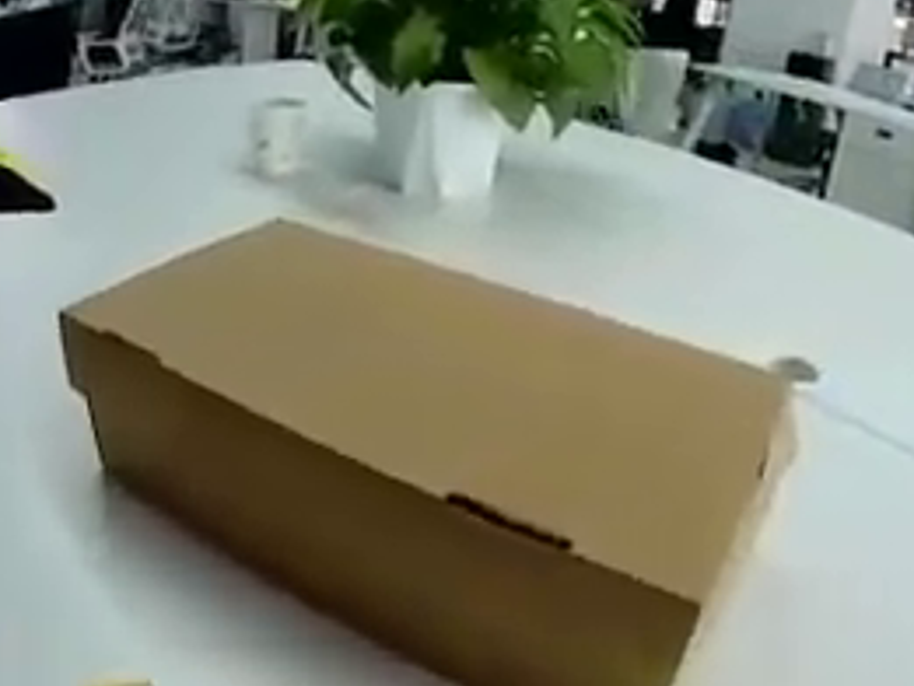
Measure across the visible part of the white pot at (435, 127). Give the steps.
Physical size ≈ 13.8 cm
Edge pixels: (376, 143), (502, 143)
Size in the image = 502 - 376 = 126 px
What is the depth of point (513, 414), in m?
0.258
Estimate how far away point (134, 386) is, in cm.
27.1
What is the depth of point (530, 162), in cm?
97.3
